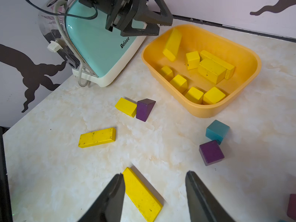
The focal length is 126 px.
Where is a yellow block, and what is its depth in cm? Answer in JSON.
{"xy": [142, 194], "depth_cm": 21.9}
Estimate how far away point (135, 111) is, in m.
0.317
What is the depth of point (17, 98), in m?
0.456
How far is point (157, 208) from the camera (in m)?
0.204
